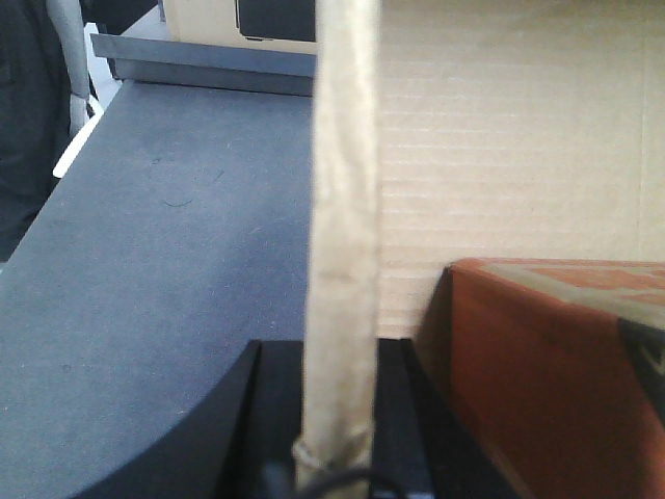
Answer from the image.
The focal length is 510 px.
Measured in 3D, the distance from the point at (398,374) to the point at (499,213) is 18 centimetres.
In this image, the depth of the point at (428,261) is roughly 24 centimetres.
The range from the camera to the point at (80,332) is 53 centimetres.
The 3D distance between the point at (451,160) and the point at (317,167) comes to 19 centimetres.
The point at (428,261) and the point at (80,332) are 42 centimetres apart.
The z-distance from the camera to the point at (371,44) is 7 centimetres.
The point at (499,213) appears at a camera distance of 25 centimetres.
